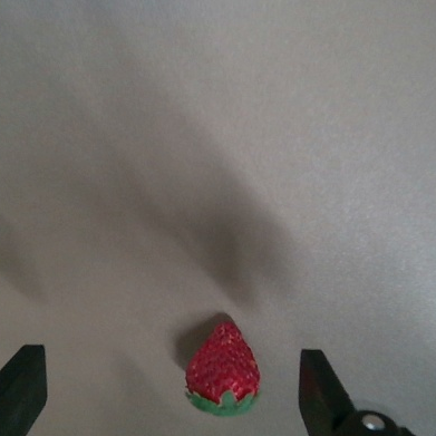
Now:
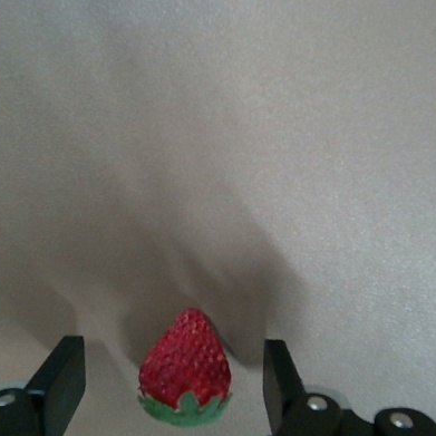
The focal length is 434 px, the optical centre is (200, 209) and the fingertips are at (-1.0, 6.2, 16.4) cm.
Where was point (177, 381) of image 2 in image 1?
[219, 383]
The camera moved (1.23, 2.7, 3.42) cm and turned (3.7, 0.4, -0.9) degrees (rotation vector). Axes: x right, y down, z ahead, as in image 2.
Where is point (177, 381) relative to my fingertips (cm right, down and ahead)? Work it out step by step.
Match in image 1: (219, 383)
Lens distortion: small
Without the rotation = (219, 383) rotated by (-3.7, -0.4, 0.9) degrees = (213, 417)
Shift in x = 213 − 177 = 36 px
Pixels from centre = 213 − 200 = 13 px
Depth = (focal length × move right − pixels from centre × move ahead) / shift = (434 × 1.23 − 13 × 3.42) / 36 = (533.82 − 44.46) / 36 = 489.36 / 36 = 13.6 cm
Right of the camera = (x − centre x) × depth / focal length = (177 − 200) × 13.6 / 434 = -0.7 cm
Down from the camera = (y − centre y) × depth / focal length = (381 − 209) × 13.6 / 434 = 5.4 cm
From the fingertips = (right, down, depth) − fingertips = (-0.7, 5.4, 13.6) − (-1.0, 6.2, 16.4) = (0.3, -0.8, -2.8) cm
Between the fingers? maybe
